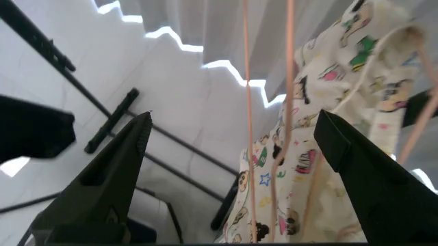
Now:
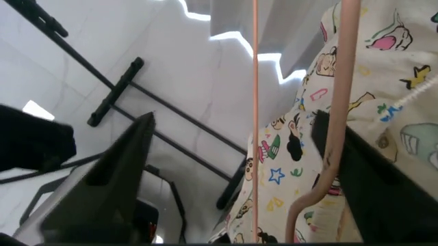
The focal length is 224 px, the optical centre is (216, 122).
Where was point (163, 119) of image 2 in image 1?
[157, 144]
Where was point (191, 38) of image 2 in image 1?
[183, 70]
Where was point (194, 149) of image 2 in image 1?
[188, 172]
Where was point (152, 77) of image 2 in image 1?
[147, 106]
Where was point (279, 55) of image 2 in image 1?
[264, 81]
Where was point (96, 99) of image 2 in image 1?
[94, 127]
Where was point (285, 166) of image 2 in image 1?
[272, 171]
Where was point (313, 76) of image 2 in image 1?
[289, 100]
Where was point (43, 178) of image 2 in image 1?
[37, 207]
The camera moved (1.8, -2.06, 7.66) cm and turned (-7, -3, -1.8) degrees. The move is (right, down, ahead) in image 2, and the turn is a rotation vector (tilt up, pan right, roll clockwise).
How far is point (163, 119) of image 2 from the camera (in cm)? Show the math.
Same point in image 1: (157, 144)
Lens distortion: small
Without the rotation = (157, 144) rotated by (7, 3, 1.8) degrees = (169, 115)
Disparity in x = 169 - 163 = 6 px, too small to triangulate
Estimated depth ≈ 107.0 cm
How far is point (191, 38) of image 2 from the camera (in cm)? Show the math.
Same point in image 1: (183, 70)
Lens distortion: small
Without the rotation = (183, 70) rotated by (7, 3, 1.8) degrees = (196, 40)
Disparity in x = 196 - 191 = 5 px, too small to triangulate
Estimated depth ≈ 114.8 cm
